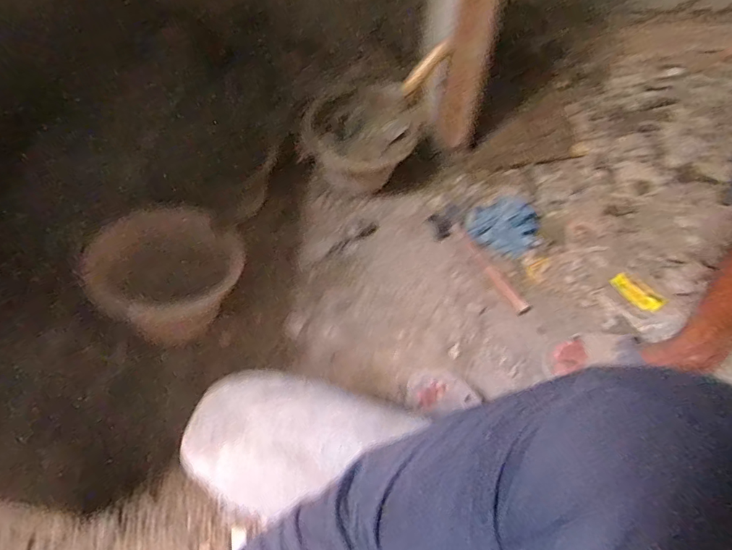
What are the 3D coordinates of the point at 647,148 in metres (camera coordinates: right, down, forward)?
(0.749, -0.336, 1.205)

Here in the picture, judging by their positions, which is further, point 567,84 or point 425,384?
point 567,84

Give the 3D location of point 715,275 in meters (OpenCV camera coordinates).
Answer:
(0.772, 0.001, 1.002)

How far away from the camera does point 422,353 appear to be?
0.876m

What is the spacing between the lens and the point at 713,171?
3.779ft

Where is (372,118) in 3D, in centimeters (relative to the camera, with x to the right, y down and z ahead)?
(1.5, -37.6, 108.6)

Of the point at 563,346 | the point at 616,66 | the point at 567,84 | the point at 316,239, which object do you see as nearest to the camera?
the point at 563,346

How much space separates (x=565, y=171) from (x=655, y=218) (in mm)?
238

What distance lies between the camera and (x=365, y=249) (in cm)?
102.0

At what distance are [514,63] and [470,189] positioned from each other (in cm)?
41.7

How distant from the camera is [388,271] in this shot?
3.236 ft

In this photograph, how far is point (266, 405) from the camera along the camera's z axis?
497 millimetres

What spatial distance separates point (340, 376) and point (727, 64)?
153.9 centimetres

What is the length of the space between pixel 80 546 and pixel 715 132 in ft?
5.458

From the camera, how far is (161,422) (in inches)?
30.49

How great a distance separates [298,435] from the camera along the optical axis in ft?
1.564

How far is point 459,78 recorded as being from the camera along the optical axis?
1.100 m

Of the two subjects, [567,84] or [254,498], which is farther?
[567,84]

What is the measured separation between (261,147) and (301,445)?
739mm

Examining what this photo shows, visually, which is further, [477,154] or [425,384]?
[477,154]

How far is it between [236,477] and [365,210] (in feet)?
2.332

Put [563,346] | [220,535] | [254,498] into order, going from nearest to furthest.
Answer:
[254,498] → [220,535] → [563,346]

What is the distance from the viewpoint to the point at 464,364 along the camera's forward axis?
2.816 ft
